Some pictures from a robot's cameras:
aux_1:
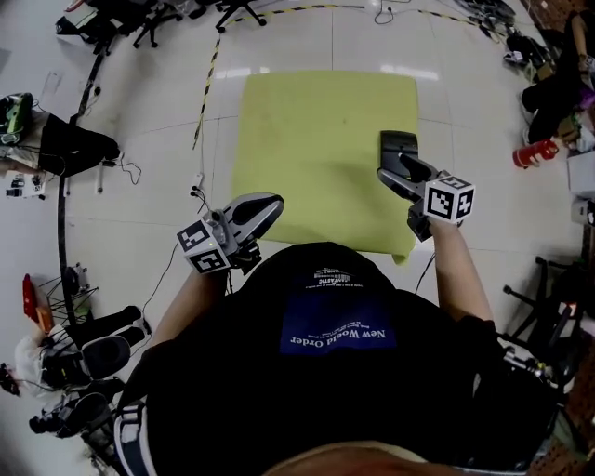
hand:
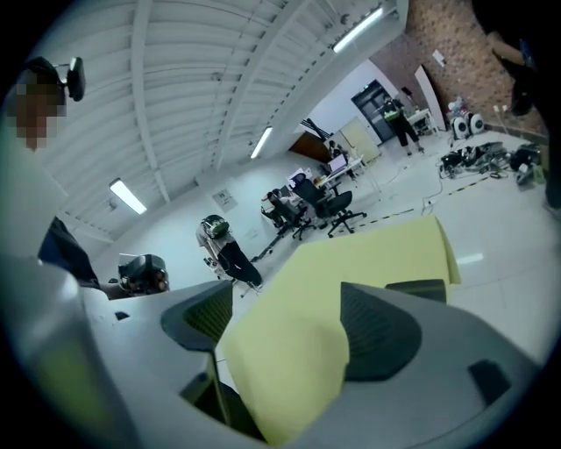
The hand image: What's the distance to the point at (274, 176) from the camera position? 4.89 meters
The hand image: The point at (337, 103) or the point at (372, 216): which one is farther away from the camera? The point at (337, 103)
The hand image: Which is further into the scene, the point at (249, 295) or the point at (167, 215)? The point at (167, 215)
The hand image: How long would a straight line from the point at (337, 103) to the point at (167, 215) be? 9.21 meters
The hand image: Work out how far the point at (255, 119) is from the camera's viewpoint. 2.80 meters
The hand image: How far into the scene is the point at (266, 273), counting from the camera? 2.68 meters
